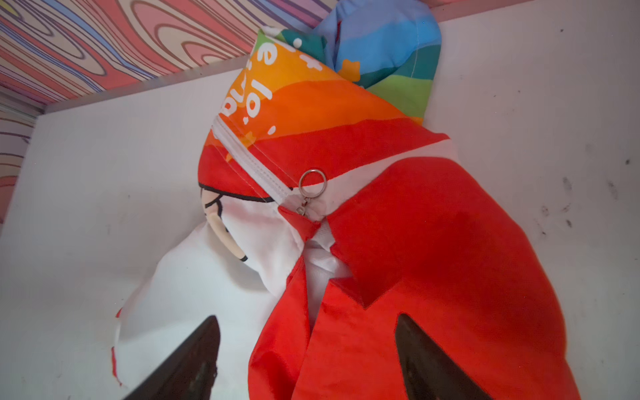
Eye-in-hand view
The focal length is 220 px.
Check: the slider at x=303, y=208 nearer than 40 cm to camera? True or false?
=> true
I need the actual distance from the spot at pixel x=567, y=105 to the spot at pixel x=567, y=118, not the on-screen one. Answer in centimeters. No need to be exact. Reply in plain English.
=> Roughly 1 cm in a straight line.
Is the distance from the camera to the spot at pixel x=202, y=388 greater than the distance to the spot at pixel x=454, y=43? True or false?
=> false
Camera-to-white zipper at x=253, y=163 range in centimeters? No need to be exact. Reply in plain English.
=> Roughly 20 cm.
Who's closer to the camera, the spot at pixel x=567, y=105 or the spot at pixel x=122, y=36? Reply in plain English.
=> The spot at pixel x=567, y=105, it seems.
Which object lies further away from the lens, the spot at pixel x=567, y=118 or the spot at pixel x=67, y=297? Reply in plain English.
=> The spot at pixel x=67, y=297 sits farther back.
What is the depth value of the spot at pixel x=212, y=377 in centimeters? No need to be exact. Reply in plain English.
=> 9 cm.
